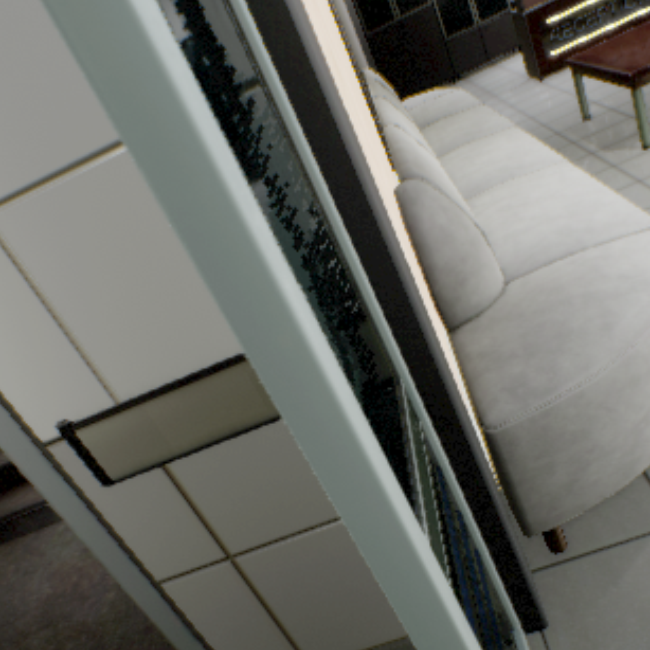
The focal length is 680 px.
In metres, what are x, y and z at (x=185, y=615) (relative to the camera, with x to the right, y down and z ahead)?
(-0.40, 0.85, 1.88)

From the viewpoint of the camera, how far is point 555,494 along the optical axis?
6.28ft

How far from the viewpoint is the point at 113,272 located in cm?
149

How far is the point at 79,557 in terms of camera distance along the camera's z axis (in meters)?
3.40

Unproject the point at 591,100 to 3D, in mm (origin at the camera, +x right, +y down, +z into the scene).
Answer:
(2628, -2112, 6886)

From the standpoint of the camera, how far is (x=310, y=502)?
1710mm

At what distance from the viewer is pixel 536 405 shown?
183cm

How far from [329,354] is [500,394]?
1.27 meters

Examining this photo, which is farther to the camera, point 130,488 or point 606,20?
point 606,20

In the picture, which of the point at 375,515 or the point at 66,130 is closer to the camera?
the point at 375,515

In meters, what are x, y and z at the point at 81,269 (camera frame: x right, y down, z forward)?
(-0.50, -0.10, 1.49)

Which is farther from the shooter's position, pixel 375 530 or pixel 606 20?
pixel 606 20

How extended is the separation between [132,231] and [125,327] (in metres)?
0.21

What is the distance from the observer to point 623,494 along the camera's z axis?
2166 millimetres

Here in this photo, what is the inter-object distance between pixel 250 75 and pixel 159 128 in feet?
2.03

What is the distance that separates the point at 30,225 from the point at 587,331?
1.47m

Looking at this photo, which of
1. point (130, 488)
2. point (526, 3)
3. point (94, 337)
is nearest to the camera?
point (94, 337)

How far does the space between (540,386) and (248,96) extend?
3.83ft

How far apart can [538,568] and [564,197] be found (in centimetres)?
165

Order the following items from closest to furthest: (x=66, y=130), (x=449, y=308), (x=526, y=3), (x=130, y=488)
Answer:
(x=66, y=130)
(x=130, y=488)
(x=449, y=308)
(x=526, y=3)

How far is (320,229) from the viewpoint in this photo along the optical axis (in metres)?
1.28

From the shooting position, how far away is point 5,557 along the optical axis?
12.4ft

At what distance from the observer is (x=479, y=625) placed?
4.07 feet
